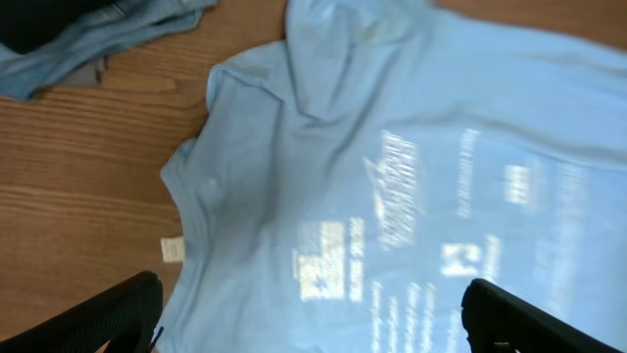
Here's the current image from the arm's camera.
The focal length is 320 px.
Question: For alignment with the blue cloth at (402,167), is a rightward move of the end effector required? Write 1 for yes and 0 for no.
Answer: 1

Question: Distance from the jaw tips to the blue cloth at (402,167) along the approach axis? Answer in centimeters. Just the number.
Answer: 23.2

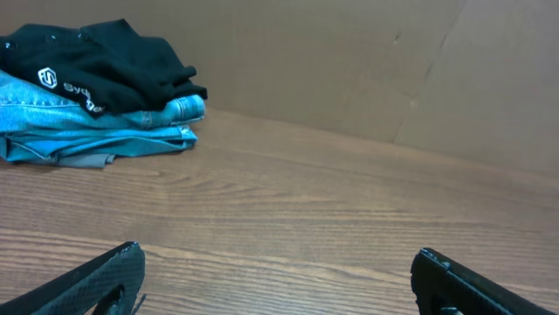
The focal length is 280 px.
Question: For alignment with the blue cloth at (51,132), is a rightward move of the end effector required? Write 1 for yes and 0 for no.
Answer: 0

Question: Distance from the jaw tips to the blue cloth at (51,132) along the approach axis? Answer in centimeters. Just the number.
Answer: 22.7

